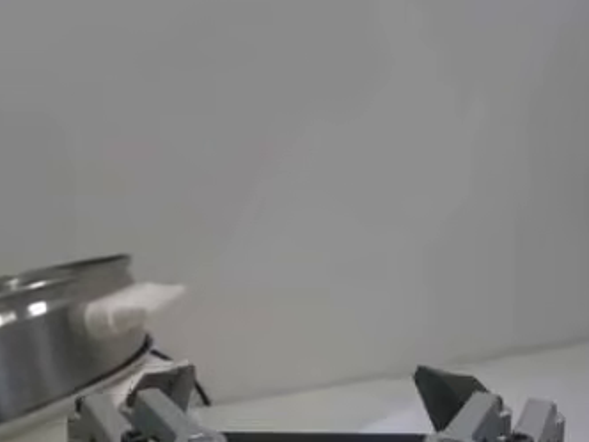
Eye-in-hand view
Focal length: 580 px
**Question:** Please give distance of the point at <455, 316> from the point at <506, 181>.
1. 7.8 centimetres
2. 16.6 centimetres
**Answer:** 2

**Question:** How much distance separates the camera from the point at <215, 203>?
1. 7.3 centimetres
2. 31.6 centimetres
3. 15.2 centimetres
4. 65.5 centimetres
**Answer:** 4

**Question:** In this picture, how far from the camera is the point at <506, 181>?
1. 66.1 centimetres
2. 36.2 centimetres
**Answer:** 1

